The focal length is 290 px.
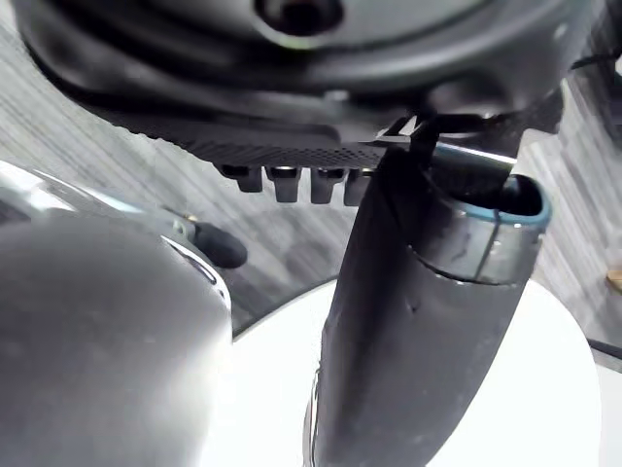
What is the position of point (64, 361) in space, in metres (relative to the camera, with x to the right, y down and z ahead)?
(-0.093, 0.040, 0.105)

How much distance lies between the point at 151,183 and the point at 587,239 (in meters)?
1.313

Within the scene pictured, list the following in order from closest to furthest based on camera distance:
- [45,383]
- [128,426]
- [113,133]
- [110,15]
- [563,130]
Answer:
[110,15] < [45,383] < [128,426] < [113,133] < [563,130]

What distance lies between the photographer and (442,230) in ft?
0.125

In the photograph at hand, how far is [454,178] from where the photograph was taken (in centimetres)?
4.6

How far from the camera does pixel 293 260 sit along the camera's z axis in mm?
646

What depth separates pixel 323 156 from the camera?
0.266 feet

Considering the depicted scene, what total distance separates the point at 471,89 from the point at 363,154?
0.041m

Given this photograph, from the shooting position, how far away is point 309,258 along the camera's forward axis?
0.658 meters

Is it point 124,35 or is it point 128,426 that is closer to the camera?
point 124,35

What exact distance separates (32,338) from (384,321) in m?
0.125

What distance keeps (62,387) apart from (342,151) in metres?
0.120

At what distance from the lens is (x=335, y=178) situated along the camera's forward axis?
5.09 inches

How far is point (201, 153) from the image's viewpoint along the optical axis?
8.5 cm

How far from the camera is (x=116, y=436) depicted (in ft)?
0.361

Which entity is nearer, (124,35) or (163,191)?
(124,35)

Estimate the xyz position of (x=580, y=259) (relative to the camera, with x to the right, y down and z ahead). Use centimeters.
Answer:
(88.9, 3.2, 99.2)

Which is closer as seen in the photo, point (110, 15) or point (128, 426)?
point (110, 15)

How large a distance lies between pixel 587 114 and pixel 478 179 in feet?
4.167

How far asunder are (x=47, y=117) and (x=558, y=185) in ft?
4.172

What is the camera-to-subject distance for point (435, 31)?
0.036 meters

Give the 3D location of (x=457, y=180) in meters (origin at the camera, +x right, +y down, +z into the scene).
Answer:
(0.021, -0.011, 0.046)

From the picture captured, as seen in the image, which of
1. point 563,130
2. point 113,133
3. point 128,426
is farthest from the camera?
point 563,130
